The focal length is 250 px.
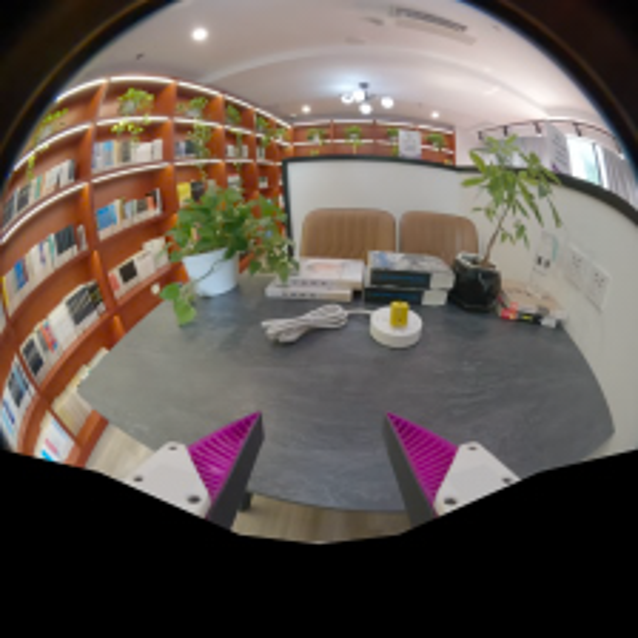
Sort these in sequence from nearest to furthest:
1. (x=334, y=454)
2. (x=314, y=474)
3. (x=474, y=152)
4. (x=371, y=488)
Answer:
(x=371, y=488) < (x=314, y=474) < (x=334, y=454) < (x=474, y=152)

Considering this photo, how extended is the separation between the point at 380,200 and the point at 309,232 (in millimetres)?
690

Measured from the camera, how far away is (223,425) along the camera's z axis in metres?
0.306

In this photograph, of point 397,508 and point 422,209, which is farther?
point 422,209

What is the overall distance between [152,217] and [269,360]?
70.09 inches

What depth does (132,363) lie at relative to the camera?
0.414m

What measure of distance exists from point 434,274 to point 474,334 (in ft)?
0.537

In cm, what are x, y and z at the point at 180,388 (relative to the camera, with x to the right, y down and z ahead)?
(-23.4, 11.9, 36.2)

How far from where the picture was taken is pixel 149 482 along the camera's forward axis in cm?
6.0

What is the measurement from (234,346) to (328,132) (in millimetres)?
4987

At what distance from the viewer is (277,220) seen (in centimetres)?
60.0

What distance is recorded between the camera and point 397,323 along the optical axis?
42.8cm

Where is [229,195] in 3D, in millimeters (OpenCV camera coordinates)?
(-223, -304, 533)

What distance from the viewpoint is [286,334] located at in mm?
452

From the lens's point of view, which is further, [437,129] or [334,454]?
[437,129]

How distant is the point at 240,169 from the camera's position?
2.801 metres

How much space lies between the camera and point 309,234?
3.471 ft

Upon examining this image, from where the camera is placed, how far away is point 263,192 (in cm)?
355.8

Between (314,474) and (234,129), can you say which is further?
(234,129)

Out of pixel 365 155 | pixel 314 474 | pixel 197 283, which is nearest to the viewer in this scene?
pixel 314 474

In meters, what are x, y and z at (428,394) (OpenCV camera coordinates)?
(0.164, 0.115, 0.338)

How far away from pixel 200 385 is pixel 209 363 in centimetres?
5.9

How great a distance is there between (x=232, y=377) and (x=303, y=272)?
342 millimetres
